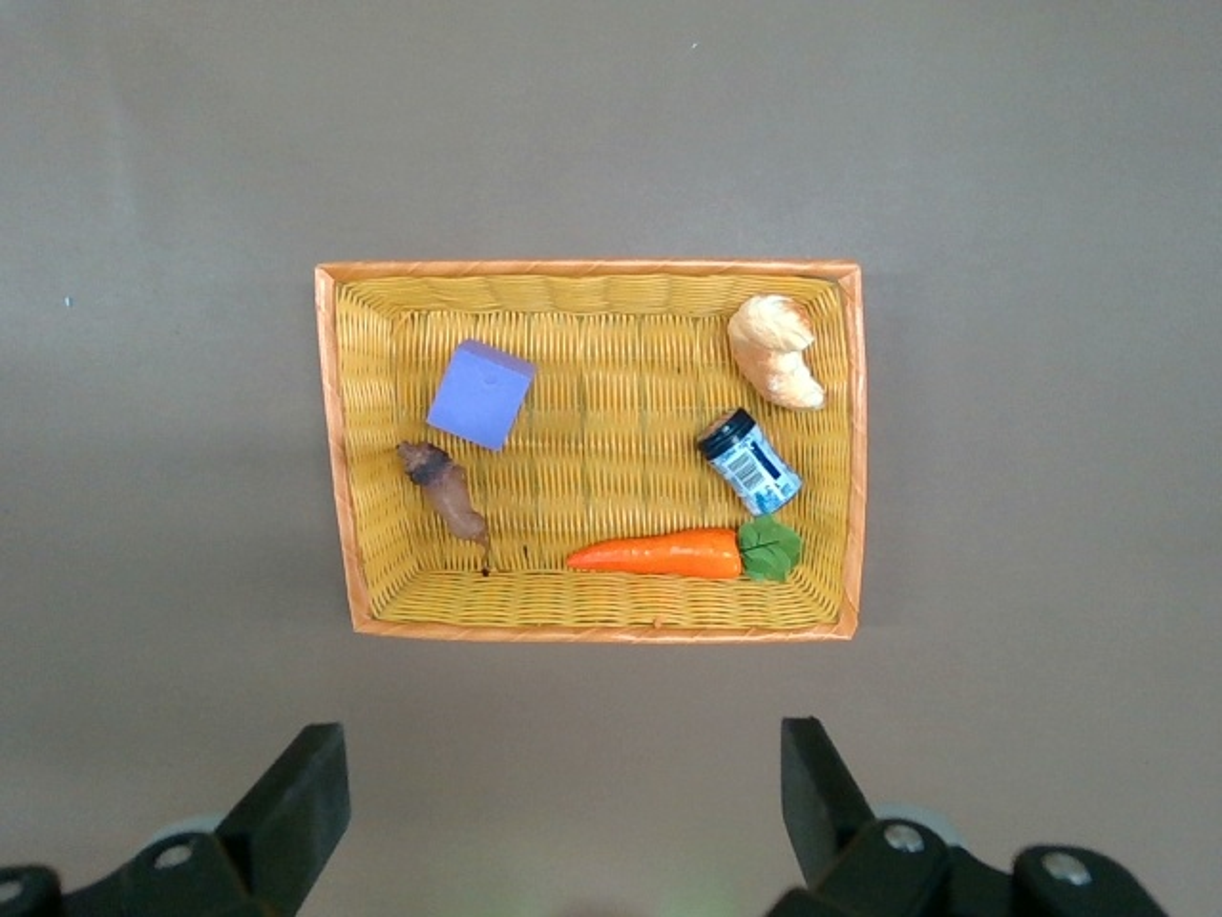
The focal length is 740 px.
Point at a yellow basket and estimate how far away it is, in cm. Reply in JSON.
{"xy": [600, 463], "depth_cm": 60.9}
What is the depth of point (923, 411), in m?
0.597
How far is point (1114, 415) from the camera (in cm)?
59.3
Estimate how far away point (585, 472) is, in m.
0.611
